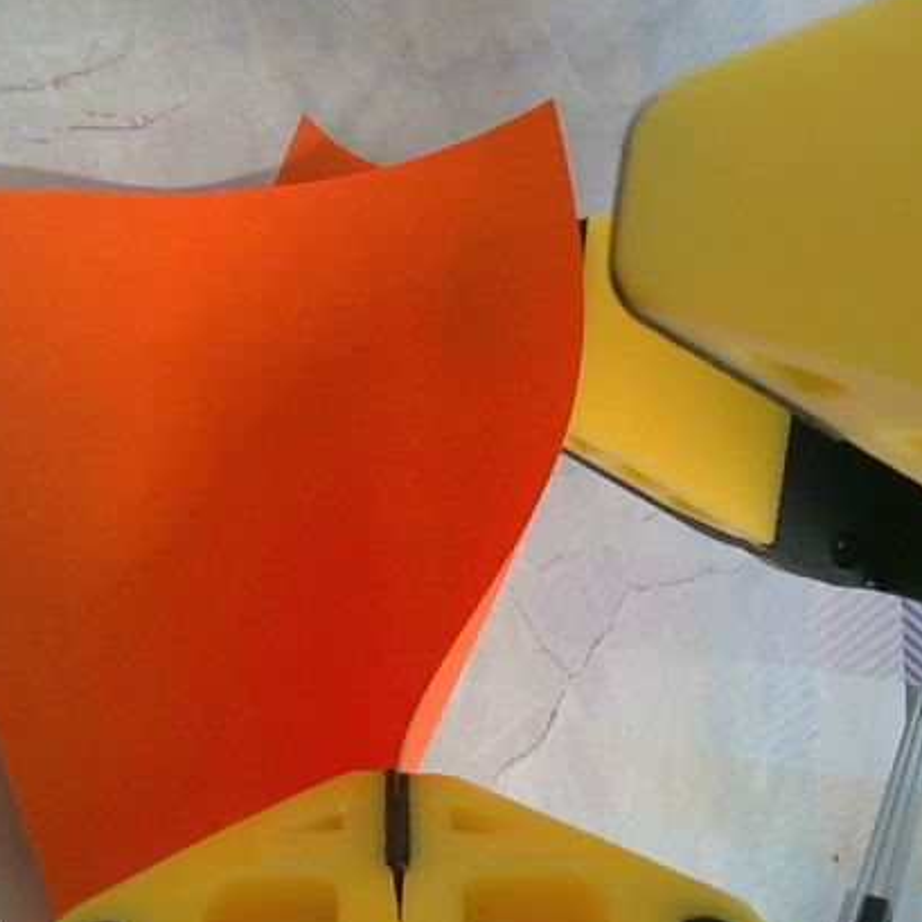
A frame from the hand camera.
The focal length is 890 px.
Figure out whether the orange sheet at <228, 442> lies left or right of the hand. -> left
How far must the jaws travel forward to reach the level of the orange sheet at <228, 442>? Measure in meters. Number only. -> 0.026
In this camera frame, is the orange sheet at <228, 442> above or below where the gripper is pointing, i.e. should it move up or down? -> up
